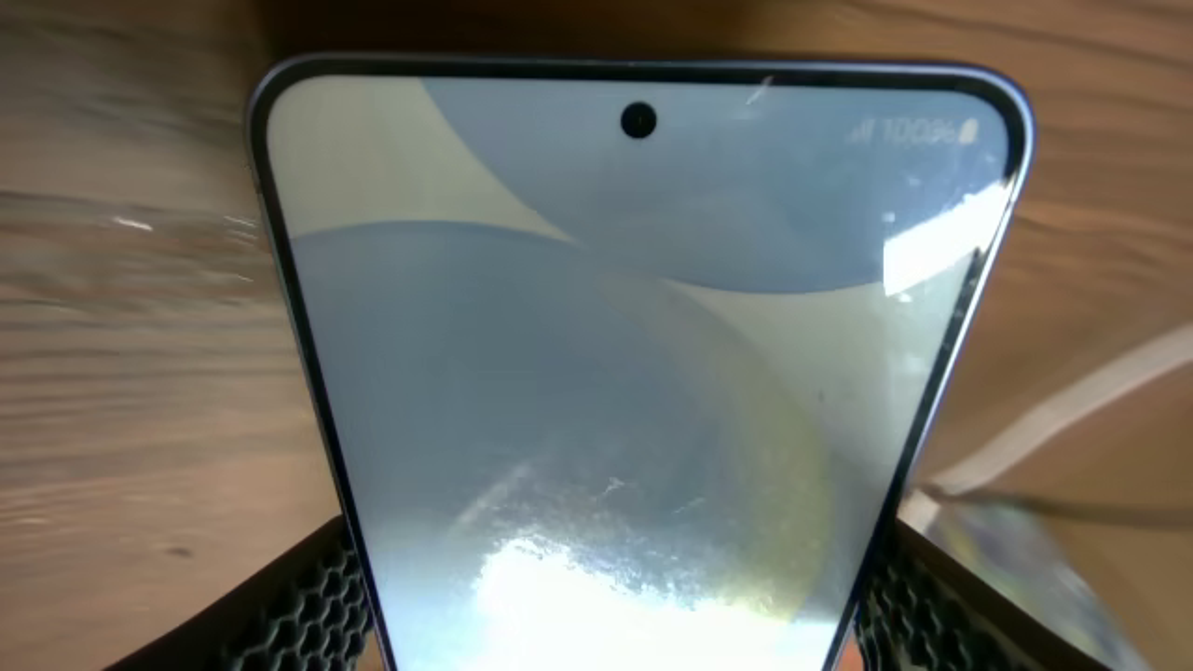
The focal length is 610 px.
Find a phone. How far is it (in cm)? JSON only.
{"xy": [636, 261], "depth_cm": 6.4}
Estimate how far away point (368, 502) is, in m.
0.081
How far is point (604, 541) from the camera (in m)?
0.083
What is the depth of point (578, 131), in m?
0.058
